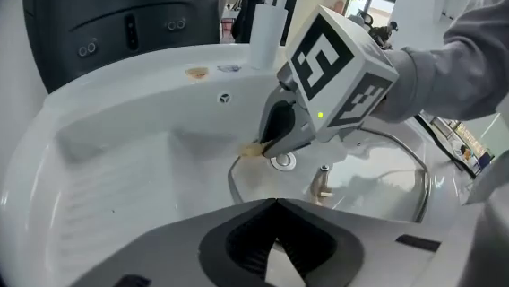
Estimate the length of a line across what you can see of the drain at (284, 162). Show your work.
True span ≈ 5.6 cm
Edge pixels: (272, 166), (295, 159)
Span in the image = √((295 - 272)² + (166 - 159)²) = 24 px
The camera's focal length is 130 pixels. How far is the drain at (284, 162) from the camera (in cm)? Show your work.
Distance from the camera = focal length × true span / span in the image = 130 × 5.6 / 24 = 30.3 cm
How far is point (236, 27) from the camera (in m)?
0.593
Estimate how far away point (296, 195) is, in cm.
24.0
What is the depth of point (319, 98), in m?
0.099
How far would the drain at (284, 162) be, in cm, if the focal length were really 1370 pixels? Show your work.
Distance from the camera = focal length × true span / span in the image = 1370 × 5.6 / 24 = 319.7 cm
